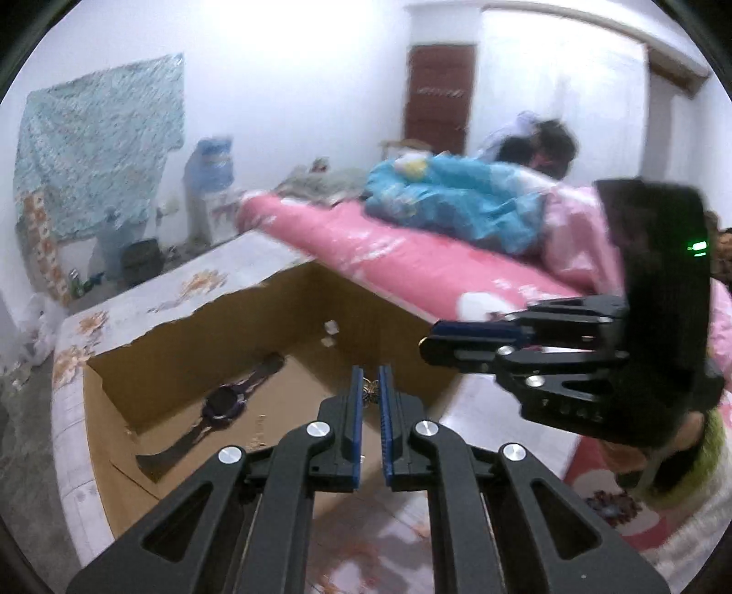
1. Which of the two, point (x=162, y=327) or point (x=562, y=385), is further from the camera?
point (x=162, y=327)
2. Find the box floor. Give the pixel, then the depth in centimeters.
(x=305, y=392), 30.8 centimetres
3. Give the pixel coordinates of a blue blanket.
(x=457, y=205)
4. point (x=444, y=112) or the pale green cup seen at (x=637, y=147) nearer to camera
Not visible.
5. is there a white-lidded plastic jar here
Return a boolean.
False
